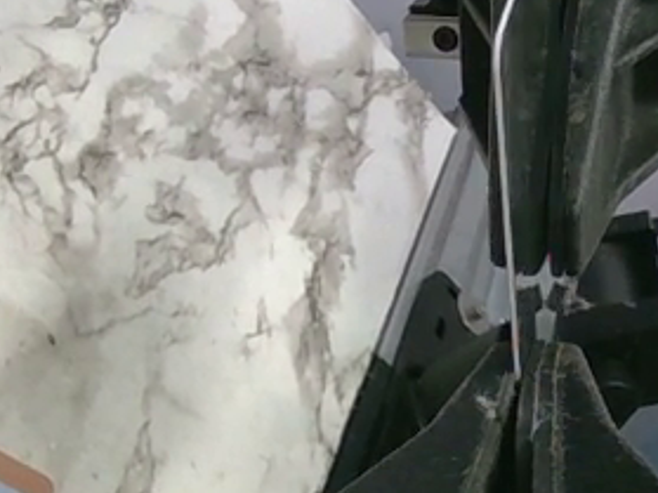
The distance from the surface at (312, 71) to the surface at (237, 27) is 2.3 in.
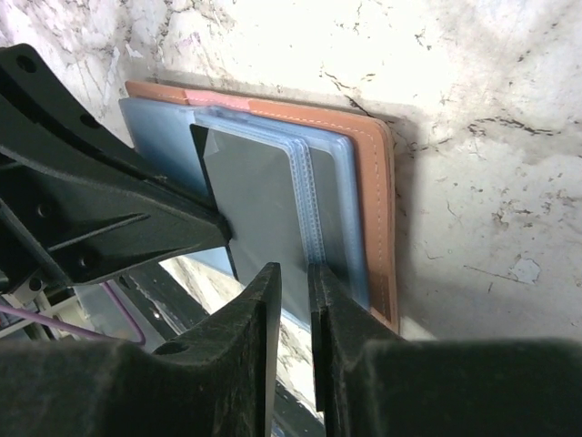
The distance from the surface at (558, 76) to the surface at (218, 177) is 4.9 in.
